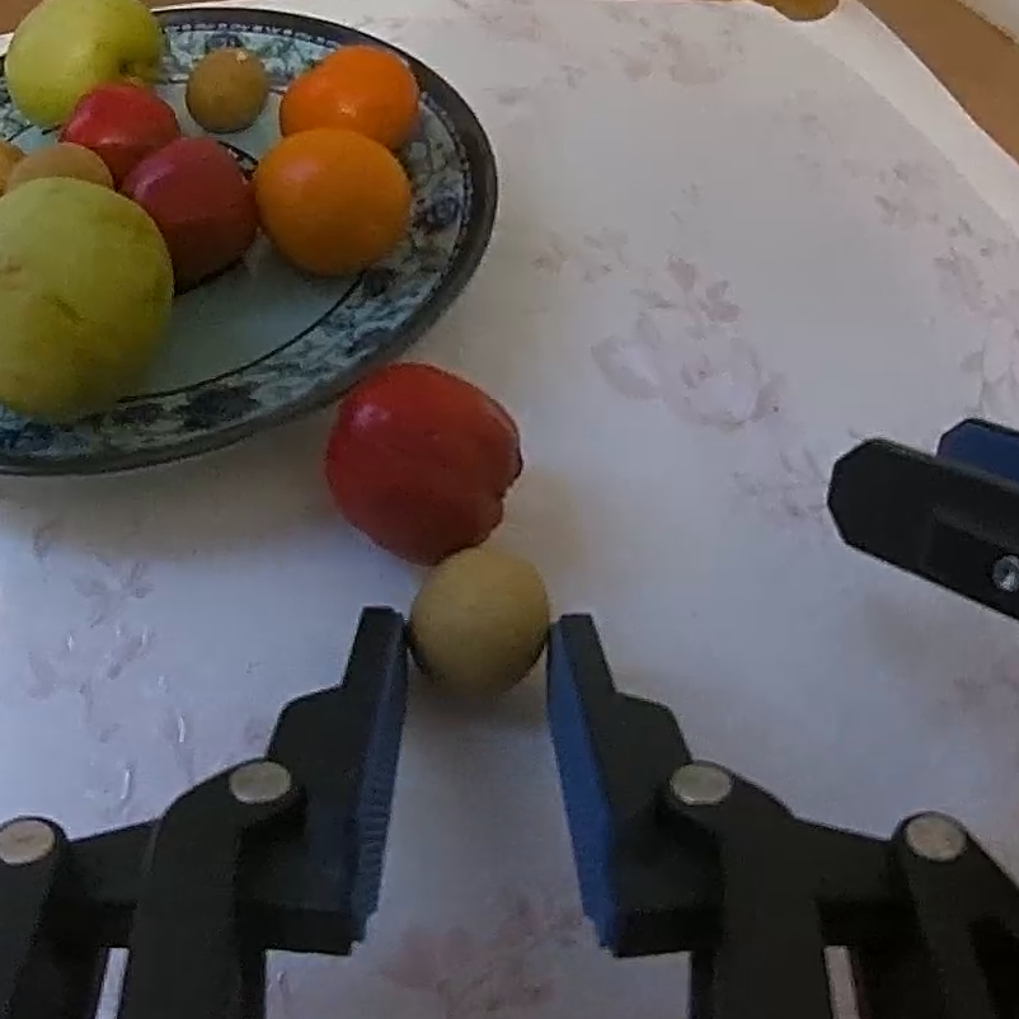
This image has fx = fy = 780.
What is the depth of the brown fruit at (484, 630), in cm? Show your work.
Real span ≈ 2.2 cm
Opposite edges: (449, 559), (513, 686)
Span in pixels = √((513 - 449)² + (686 - 559)²) = 142 px
Depth = focal length · real span / span in pixels = 780 · 2.2 / 142 = 12.1 cm
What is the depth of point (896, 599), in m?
0.151
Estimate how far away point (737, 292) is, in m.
0.198
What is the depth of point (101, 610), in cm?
12.6
